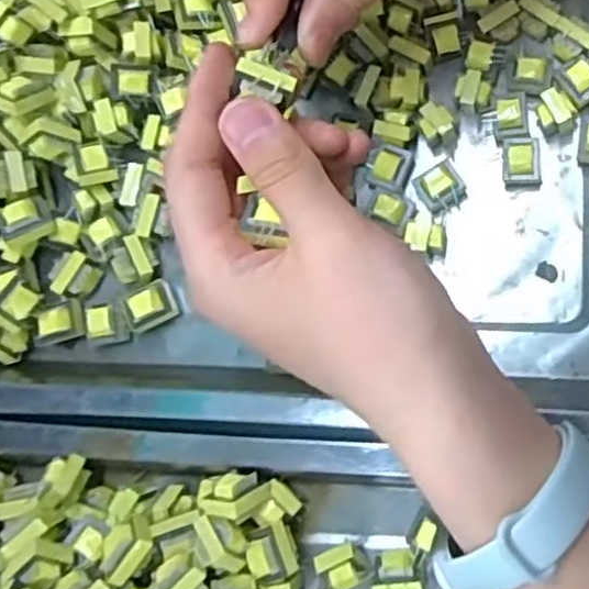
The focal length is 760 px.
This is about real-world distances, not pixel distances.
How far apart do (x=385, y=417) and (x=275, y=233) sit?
0.068m

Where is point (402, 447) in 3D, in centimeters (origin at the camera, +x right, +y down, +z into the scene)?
(3.4, 4.6, 23.9)

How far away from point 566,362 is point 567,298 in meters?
0.027

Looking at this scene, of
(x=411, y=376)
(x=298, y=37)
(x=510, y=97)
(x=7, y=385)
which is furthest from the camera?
(x=7, y=385)

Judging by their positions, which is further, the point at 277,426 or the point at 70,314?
the point at 70,314

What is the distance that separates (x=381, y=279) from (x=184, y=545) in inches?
5.86

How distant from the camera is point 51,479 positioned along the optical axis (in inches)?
13.24

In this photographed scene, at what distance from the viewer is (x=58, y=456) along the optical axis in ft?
1.134

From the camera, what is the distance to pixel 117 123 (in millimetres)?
348

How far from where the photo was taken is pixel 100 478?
360mm

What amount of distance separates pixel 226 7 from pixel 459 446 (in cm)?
22.5

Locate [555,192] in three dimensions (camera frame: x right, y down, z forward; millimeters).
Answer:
(116, -45, 324)

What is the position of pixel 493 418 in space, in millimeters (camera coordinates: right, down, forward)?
(62, 38, 233)

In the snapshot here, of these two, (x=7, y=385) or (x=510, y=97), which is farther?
(x=7, y=385)

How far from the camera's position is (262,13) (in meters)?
0.248

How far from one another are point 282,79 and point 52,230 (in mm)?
156

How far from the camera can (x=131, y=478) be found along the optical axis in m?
0.355

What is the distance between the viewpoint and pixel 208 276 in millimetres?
248

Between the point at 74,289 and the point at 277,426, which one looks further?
the point at 74,289

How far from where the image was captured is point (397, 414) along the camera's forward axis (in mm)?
236

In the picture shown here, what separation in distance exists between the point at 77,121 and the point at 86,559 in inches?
7.17

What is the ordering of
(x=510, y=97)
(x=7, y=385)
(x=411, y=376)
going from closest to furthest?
(x=411, y=376) < (x=510, y=97) < (x=7, y=385)

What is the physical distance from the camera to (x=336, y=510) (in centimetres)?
33.9
